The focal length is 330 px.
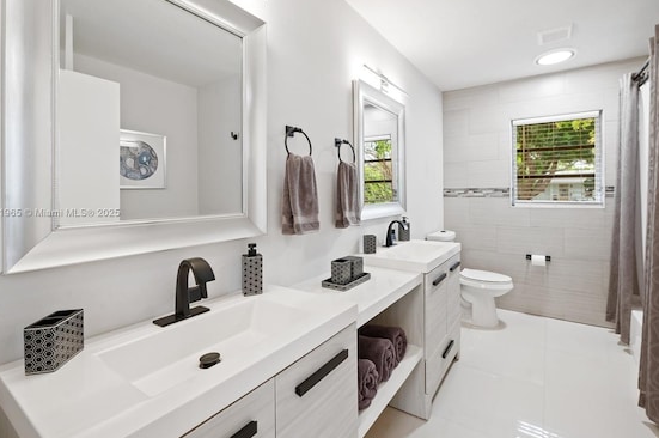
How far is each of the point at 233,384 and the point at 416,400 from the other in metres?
1.47

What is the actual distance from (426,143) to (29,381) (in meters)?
3.08

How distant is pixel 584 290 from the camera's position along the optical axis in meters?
2.92

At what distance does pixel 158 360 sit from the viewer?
0.99 meters

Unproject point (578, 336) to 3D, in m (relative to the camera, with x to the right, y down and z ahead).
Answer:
(2.15, 1.02, 2.69)

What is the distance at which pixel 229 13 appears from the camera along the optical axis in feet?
4.27

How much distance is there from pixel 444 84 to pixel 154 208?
3184mm

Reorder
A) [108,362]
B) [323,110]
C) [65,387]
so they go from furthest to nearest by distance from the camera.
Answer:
[323,110], [108,362], [65,387]

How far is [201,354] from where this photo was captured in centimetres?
107

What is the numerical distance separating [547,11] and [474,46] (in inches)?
21.9

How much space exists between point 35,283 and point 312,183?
1.04 m

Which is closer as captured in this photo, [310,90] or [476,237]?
[310,90]

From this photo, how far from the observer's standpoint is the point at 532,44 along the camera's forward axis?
8.05ft

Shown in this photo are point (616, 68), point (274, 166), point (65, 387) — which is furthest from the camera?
point (616, 68)

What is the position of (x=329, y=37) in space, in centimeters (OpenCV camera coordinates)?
(1, -104, 186)

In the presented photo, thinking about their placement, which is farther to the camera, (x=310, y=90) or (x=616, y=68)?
(x=616, y=68)

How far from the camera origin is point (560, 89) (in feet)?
9.68

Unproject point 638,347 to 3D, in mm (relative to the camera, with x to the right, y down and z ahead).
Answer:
(2188, 909, 2186)

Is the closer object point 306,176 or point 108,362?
point 108,362

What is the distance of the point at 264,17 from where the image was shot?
4.77 feet

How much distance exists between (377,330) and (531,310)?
232 cm

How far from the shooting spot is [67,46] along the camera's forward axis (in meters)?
0.91

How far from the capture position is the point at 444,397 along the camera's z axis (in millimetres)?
1984
